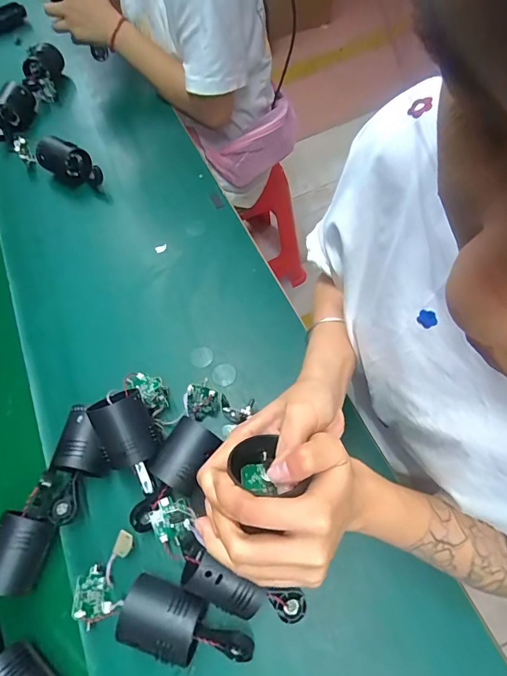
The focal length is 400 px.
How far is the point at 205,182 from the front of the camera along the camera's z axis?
0.647 metres

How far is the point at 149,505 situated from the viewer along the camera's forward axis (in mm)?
399

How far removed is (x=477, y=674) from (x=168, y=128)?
0.855m

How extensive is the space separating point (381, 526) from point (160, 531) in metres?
0.222

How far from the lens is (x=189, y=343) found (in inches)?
20.60

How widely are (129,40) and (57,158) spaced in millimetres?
261

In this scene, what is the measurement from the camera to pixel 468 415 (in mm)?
275

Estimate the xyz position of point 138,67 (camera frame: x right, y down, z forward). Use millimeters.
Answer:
(-221, -519, 770)

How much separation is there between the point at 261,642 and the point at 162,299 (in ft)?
1.373

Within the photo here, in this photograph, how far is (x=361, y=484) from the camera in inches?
11.26

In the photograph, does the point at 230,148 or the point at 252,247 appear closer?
the point at 252,247

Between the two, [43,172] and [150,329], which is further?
[43,172]

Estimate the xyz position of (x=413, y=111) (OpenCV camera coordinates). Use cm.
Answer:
(9.4, -13.4, 23.5)

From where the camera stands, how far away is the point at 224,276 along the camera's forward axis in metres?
0.569

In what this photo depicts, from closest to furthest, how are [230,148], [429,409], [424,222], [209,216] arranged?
[424,222], [429,409], [209,216], [230,148]

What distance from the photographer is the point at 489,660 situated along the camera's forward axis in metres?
0.371

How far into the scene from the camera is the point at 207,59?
0.660 meters

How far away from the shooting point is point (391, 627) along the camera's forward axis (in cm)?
41.4

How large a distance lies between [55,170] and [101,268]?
22.4 cm

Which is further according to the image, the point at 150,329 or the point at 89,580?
the point at 150,329

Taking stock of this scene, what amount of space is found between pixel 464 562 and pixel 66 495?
1.226 ft

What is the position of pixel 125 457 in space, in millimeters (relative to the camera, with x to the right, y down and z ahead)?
(-124, 116, 389)

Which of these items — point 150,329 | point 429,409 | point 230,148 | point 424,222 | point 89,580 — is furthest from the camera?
point 230,148
